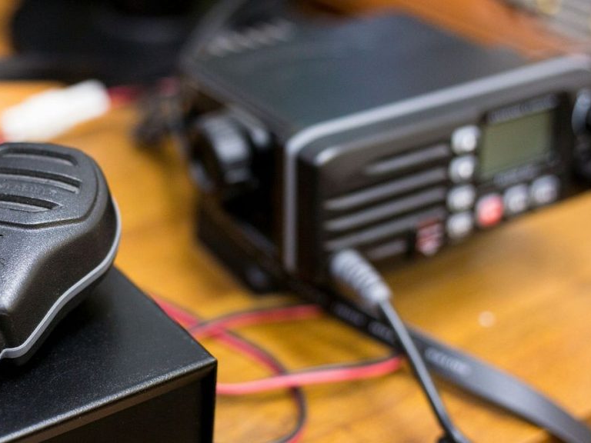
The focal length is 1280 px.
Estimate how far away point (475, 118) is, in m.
0.49
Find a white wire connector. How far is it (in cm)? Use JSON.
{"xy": [55, 112], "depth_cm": 63.3}
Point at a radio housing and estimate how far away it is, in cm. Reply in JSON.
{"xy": [384, 139], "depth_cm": 47.2}
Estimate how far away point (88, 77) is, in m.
0.65
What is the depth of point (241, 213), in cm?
52.1
